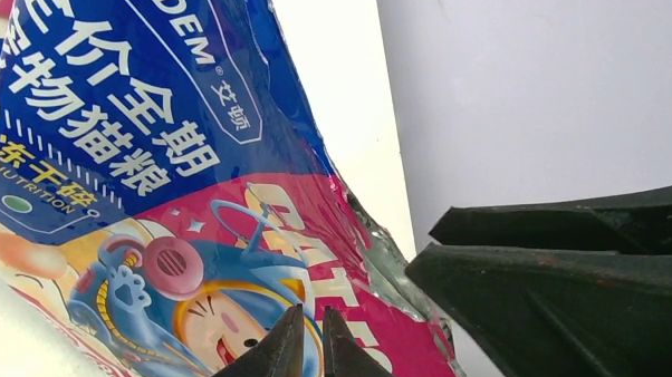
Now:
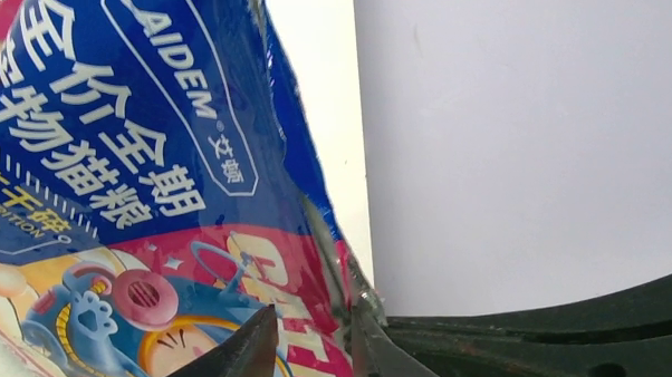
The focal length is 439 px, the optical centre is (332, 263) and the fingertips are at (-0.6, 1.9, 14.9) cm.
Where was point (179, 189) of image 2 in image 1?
[191, 146]
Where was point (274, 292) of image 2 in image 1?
[297, 238]
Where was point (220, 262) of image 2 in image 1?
[240, 219]
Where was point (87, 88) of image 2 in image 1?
[90, 47]
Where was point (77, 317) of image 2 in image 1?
[114, 292]
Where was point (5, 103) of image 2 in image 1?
[18, 72]
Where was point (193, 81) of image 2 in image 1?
[189, 27]
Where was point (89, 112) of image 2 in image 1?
[95, 72]
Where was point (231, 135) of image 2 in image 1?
[232, 79]
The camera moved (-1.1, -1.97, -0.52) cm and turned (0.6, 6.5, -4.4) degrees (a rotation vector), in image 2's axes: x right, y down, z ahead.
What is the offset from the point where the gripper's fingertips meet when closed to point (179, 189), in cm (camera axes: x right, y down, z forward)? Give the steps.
Match in image 1: (191, 146)
Lens distortion: small
Without the rotation = (191, 146) rotated by (-0.6, -6.5, 4.4) degrees = (144, 133)
Disparity in y = 133 - 189 = -56 px
Pixels from centre = 133 - 263 = -130 px
Depth = (focal length × move down - pixels from centre × move ahead) / disparity = (439 × (-1.97) - (-130) × (-0.52)) / (-56) = (-864.83 - 67.6) / (-56) = -932.43 / (-56) = 16.7 cm
Right of the camera = (x - centre x) × depth / focal length = (179 - 332) × 16.7 / 439 = -5.8 cm
Down from the camera = (y - centre y) × depth / focal length = (189 - 263) × 16.7 / 439 = -2.8 cm
Offset = (right, down, depth) - fingertips = (-5.8, -2.8, 16.7) - (-0.6, 1.9, 14.9) = (-5.2, -4.7, 1.8) cm
Between the fingers? no
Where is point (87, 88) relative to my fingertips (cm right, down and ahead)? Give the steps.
Match in image 1: (90, 47)
Lens distortion: small
Without the rotation = (90, 47) rotated by (-0.6, -6.5, 4.4) degrees = (41, 17)
Disparity in y = 17 - 88 = -71 px
Pixels from centre = 17 - 263 = -246 px
Depth = (focal length × move down - pixels from centre × move ahead) / disparity = (439 × (-1.97) - (-246) × (-0.52)) / (-71) = (-864.83 - 127.92) / (-71) = -992.75 / (-71) = 14.0 cm
Right of the camera = (x - centre x) × depth / focal length = (87 - 332) × 14.0 / 439 = -7.8 cm
Down from the camera = (y - centre y) × depth / focal length = (88 - 263) × 14.0 / 439 = -5.6 cm
Offset = (right, down, depth) - fingertips = (-7.8, -5.6, 14.0) - (-0.6, 1.9, 14.9) = (-7.2, -7.5, -0.9) cm
Between the fingers? no
